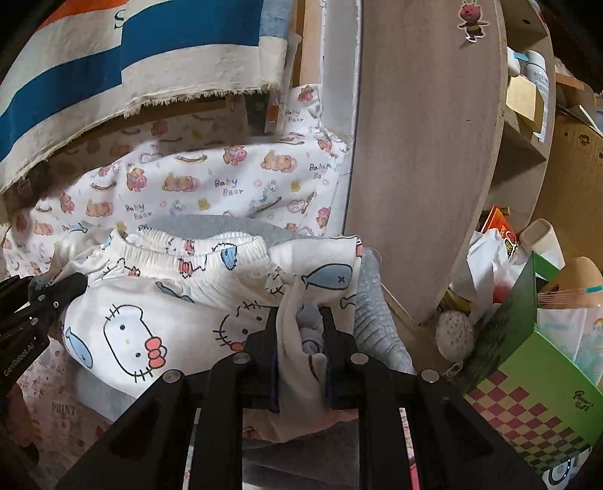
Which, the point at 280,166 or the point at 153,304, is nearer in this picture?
the point at 153,304

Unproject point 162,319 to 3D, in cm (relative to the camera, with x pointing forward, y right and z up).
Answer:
(10.0, -7.1, -3.4)

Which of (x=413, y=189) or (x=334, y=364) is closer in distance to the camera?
(x=334, y=364)

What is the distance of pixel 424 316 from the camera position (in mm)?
236

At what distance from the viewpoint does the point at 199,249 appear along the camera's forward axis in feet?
0.496

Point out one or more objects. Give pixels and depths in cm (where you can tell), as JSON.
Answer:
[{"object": "elastic waistband", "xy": [195, 248], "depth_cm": 15.2}, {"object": "wooden panel", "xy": [422, 150], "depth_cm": 18.9}, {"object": "green box", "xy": [535, 384]}, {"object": "pants", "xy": [158, 320], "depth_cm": 9.9}]

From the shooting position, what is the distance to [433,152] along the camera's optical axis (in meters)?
0.177

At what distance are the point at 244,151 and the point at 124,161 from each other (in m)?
0.161

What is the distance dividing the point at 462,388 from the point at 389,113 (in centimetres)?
30.7

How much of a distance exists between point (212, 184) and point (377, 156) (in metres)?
0.210

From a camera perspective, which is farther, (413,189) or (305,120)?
(305,120)

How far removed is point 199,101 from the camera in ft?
0.961

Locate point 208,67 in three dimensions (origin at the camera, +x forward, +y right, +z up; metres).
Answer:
(0.148, -0.085, 0.171)

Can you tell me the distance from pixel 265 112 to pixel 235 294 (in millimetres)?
241

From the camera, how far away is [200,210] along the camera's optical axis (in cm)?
28.2

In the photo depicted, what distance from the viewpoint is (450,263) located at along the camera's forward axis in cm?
19.1

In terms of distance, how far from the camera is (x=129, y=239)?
13.8 cm

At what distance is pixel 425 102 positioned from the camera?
0.163 metres
